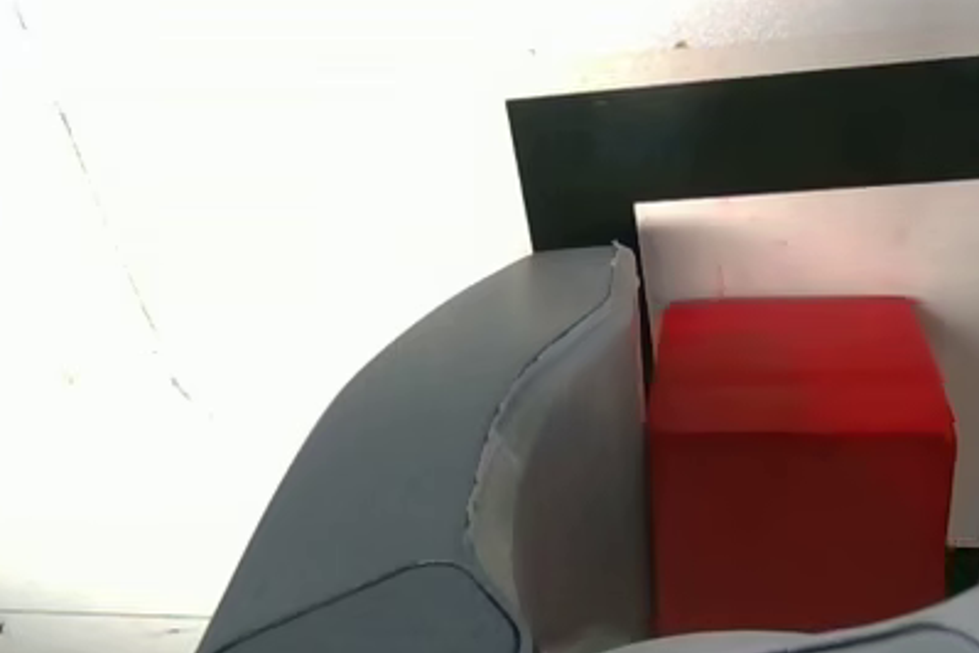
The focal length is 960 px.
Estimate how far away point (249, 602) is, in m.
0.074
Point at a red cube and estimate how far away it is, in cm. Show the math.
Pixel: (803, 443)
Endpoints: (650, 468), (952, 462)
Span in the image = √((952 − 650)² + (468 − 462)²) = 302 px
Actual span ≈ 3.8 cm
Distance from the camera = focal length × actual span / span in the image = 960 × 3.8 / 302 = 12.1 cm
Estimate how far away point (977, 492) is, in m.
0.168
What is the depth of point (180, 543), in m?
0.208
